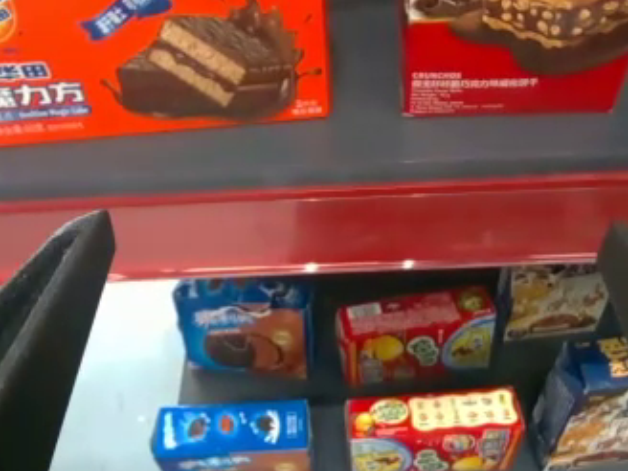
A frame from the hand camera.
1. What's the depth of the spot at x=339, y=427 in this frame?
56.7 cm
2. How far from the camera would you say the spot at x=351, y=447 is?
49.9 cm
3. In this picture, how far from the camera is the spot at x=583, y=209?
26.8 cm
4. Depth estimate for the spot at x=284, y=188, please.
26.9 cm
